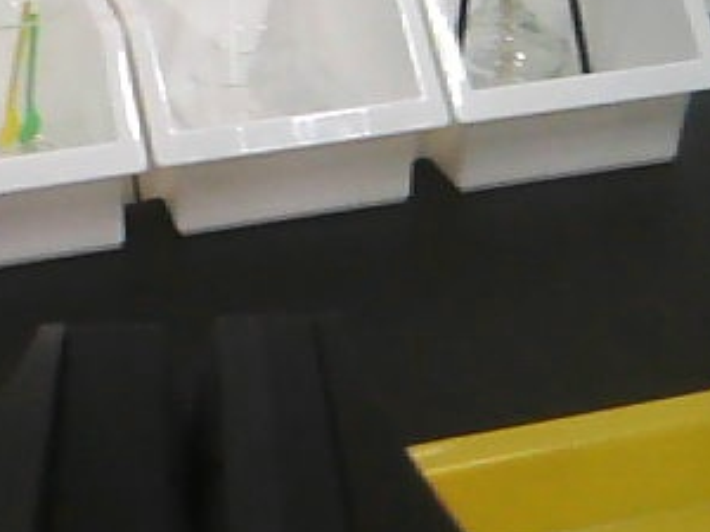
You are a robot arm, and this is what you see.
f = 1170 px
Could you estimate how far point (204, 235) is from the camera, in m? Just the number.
0.608

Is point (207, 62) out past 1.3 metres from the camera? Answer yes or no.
No

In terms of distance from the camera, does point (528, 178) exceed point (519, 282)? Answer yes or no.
Yes

